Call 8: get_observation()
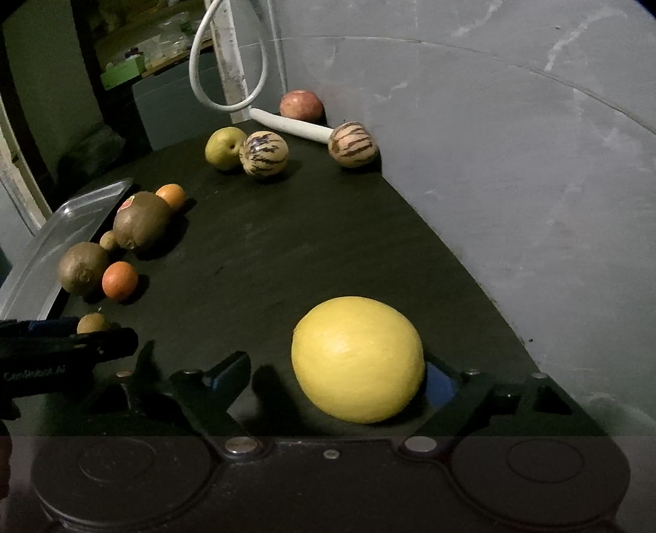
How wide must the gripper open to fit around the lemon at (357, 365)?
55 millimeters
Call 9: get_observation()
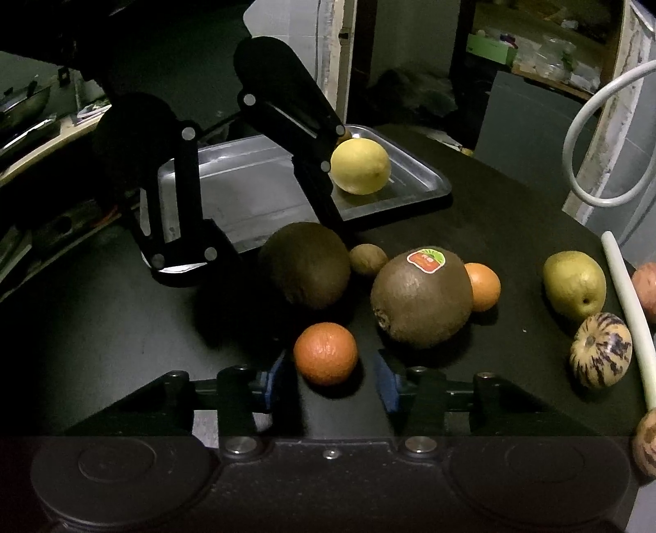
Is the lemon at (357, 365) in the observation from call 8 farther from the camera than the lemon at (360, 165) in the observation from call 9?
no
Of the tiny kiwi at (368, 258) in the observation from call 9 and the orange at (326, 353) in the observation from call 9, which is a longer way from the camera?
the tiny kiwi
